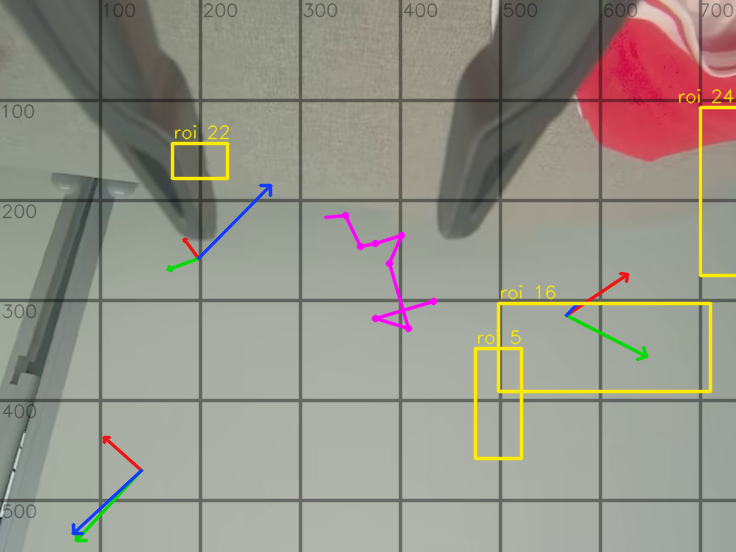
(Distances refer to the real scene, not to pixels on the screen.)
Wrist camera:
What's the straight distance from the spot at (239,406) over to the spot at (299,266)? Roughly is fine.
approx. 19 cm
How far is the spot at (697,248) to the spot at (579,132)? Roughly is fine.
approx. 58 cm
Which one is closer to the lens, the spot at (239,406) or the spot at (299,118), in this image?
the spot at (299,118)
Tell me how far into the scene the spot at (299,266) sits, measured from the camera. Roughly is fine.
approx. 73 cm
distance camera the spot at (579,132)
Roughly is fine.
approx. 36 cm
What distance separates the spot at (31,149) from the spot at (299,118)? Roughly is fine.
approx. 22 cm
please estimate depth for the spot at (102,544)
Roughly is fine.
approx. 58 cm
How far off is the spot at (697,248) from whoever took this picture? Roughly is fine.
approx. 83 cm
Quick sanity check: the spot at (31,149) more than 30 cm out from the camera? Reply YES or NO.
YES
